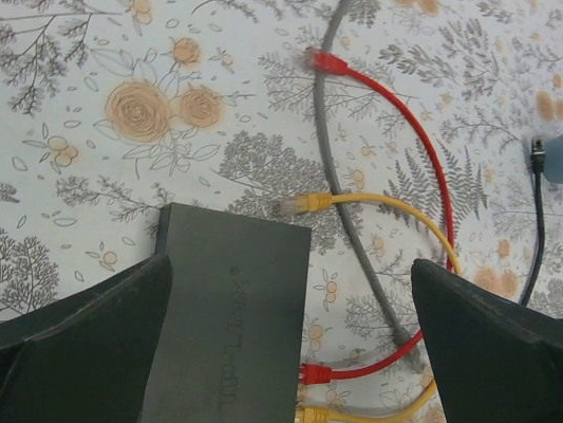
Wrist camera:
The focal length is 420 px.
[request] What's the distance to the spot at pixel (x=287, y=290) from the camera position? Tell me briefly.
[reply] It's roughly 276 millimeters from the lens.
[request] Using depth, how far is the spot at pixel (x=271, y=12) from the spot at pixel (x=287, y=290)? Tell me briefly.
[reply] Around 213 millimeters, point to point.
[request] is the spot at pixel (x=314, y=77) more distant from the lens than the spot at pixel (x=447, y=18)
[reply] No.
